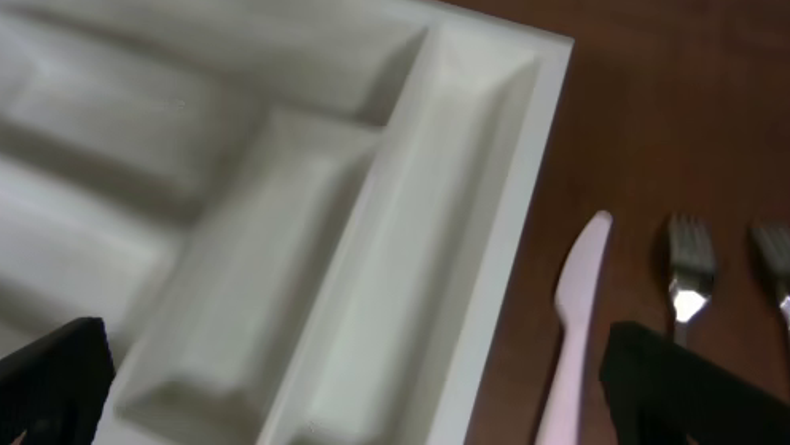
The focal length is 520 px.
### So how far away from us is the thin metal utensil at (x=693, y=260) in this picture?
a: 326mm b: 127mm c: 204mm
a

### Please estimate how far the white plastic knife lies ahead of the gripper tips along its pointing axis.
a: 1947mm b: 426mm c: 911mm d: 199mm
d

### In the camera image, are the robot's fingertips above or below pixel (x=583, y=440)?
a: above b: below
a

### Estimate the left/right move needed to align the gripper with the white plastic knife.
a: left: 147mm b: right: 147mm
b

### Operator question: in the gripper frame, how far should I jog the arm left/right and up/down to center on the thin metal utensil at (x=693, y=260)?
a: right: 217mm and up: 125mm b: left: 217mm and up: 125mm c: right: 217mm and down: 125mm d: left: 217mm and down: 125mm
c

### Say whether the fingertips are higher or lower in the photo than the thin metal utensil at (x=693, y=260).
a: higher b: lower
b

